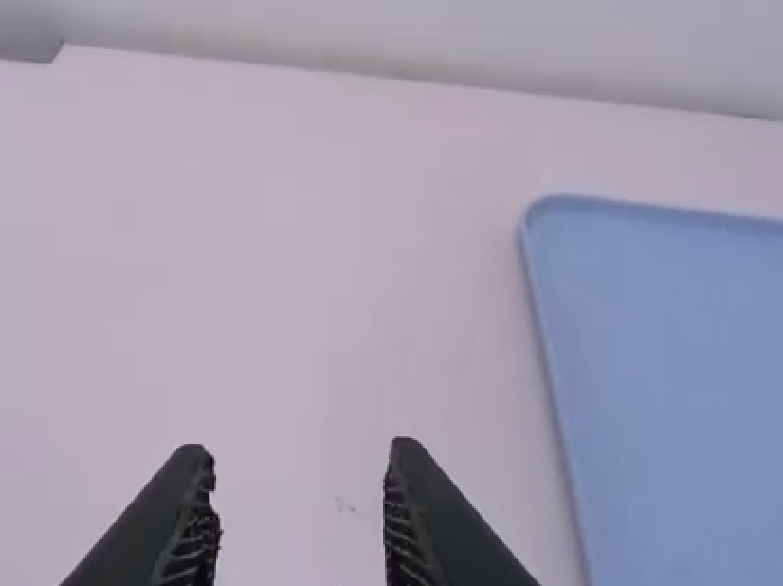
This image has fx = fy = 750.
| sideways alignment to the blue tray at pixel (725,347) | 8.7 inches to the right |
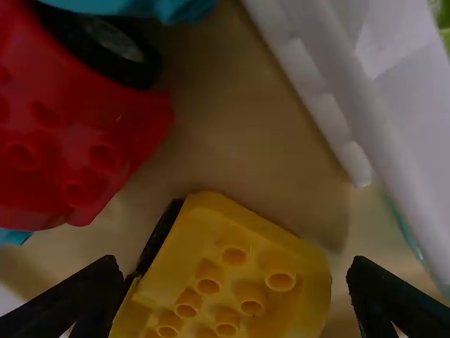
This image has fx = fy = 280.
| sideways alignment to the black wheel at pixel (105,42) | 1.2 inches to the left |
